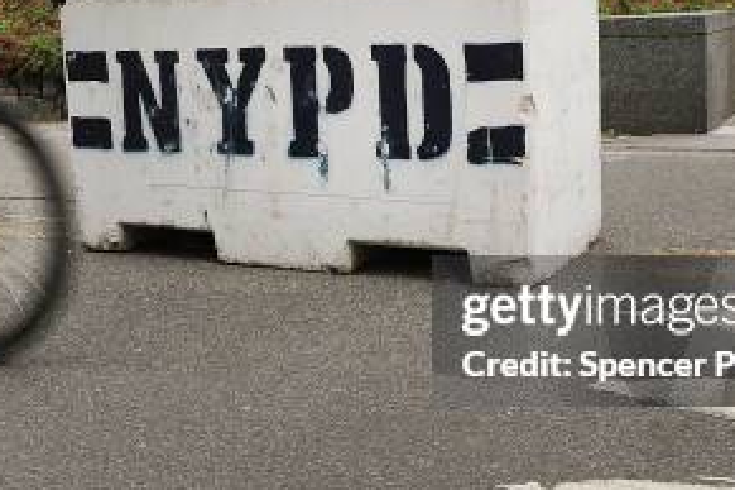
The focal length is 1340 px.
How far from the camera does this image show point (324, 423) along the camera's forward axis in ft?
12.2

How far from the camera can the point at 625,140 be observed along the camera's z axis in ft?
32.6

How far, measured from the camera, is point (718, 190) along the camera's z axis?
7.38 m

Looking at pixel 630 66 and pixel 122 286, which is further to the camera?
pixel 630 66

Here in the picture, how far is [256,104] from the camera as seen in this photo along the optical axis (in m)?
5.48

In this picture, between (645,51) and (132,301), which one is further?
(645,51)

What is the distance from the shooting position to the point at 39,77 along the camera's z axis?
516 inches

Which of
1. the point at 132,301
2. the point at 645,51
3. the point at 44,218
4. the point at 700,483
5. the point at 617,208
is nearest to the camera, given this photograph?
the point at 700,483

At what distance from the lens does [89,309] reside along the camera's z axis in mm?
4995

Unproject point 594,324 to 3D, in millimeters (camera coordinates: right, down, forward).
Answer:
(776, 270, 4683)

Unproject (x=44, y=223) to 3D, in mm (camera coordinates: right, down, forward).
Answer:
(-933, -61, 3841)

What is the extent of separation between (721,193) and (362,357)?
356 centimetres

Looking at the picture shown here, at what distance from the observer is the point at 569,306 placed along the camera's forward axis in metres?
4.89

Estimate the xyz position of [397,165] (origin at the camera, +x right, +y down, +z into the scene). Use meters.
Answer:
(0.12, -0.31, 5.26)

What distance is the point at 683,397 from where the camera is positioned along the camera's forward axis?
3871 millimetres

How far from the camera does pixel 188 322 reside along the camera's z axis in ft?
15.8

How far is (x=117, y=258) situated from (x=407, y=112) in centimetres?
156

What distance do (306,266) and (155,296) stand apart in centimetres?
68

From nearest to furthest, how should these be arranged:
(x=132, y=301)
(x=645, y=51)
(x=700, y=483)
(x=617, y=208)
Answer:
(x=700, y=483) → (x=132, y=301) → (x=617, y=208) → (x=645, y=51)

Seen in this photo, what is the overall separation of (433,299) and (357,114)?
2.65ft

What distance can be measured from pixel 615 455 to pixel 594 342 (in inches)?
43.0

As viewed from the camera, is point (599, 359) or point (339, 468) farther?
point (599, 359)

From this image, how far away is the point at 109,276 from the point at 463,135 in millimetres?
1594
